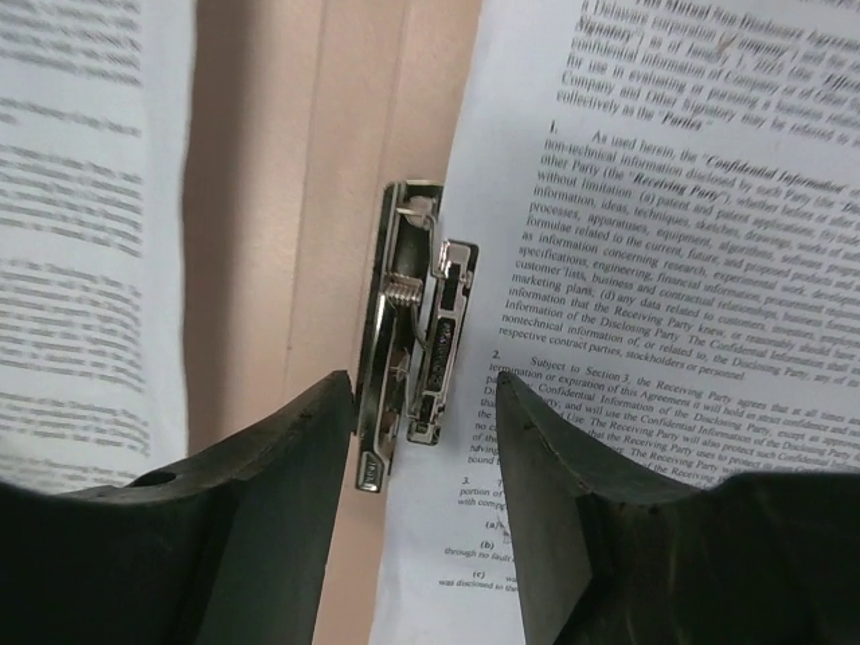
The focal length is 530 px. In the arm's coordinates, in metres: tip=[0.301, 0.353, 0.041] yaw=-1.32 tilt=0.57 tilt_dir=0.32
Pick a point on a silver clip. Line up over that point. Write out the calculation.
Silver clip: pixel (410, 323)
Spot straight below the gripper: (426, 361)
Gap right in the picture ~ -0.005 m
Gap up in the picture ~ 0.014 m
Picture right, in the arm's axes = (cos(yaw), sin(yaw)) = (cos(-1.32), sin(-1.32)) = (0.248, -0.969)
Picture up, in the arm's axes = (-sin(yaw), cos(yaw)) = (0.969, 0.248)
Move = gap right * picture right + gap up * picture up = -0.005 * (0.248, -0.969) + 0.014 * (0.969, 0.248) = (0.012, 0.008) m
Goal = tip + move = (0.301, 0.353) + (0.012, 0.008) = (0.313, 0.361) m
Length of the move = sqrt(0.012**2 + 0.008**2) = 0.014 m
Lined up already (within 0.02 m)? 0.014 < 0.02, so yes
